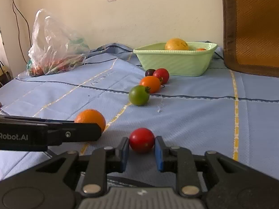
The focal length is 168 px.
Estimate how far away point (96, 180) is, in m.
0.063
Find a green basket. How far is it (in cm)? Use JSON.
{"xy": [176, 62], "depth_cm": 31.9}
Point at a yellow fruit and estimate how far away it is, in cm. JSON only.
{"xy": [176, 44], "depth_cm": 40.4}
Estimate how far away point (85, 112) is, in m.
0.180
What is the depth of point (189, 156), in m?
0.088
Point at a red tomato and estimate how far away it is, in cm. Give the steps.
Pixel: (141, 139)
Edge pixels: (142, 127), (142, 153)
Apparent size = 153 - 127 = 26 px
Actual size ≈ 2.4 cm
Depth = focal length · actual size / apparent size = 168 · 2.4 / 26 = 15.5 cm
